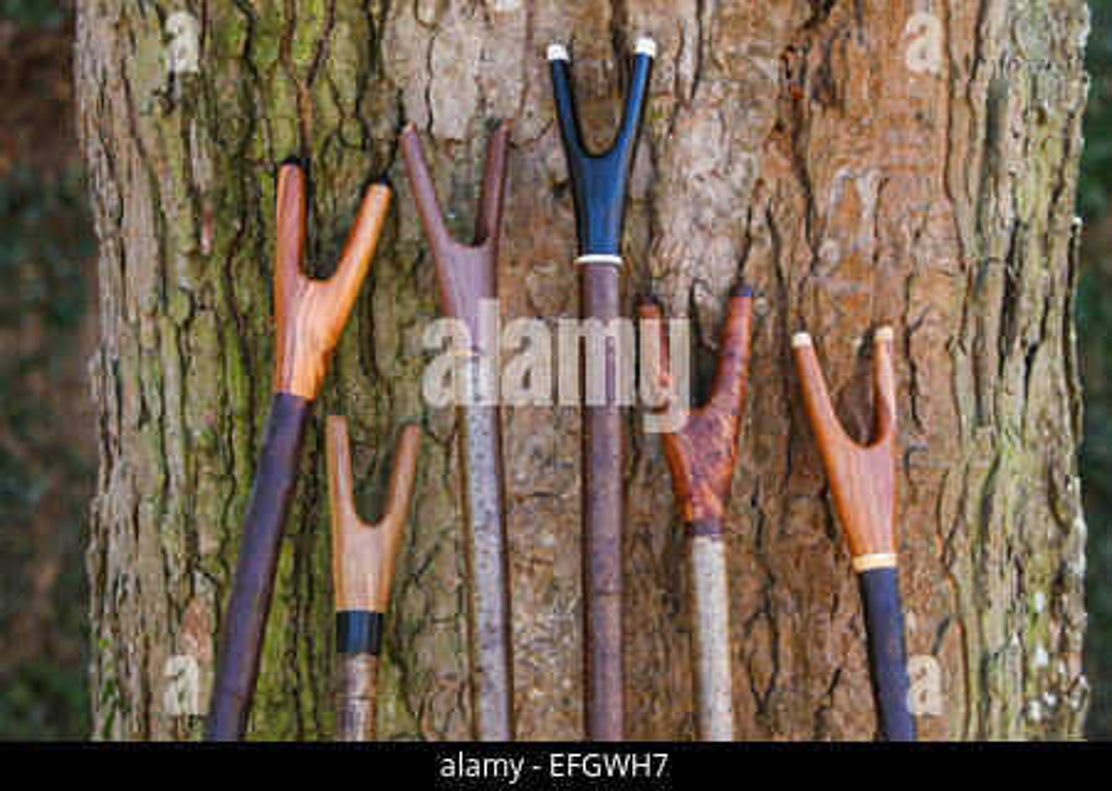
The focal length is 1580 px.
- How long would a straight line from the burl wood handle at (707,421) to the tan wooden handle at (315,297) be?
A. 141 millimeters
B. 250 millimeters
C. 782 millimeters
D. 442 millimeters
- B
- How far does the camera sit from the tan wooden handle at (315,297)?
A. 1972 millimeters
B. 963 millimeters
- B
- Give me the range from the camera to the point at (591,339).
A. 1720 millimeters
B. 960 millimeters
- B
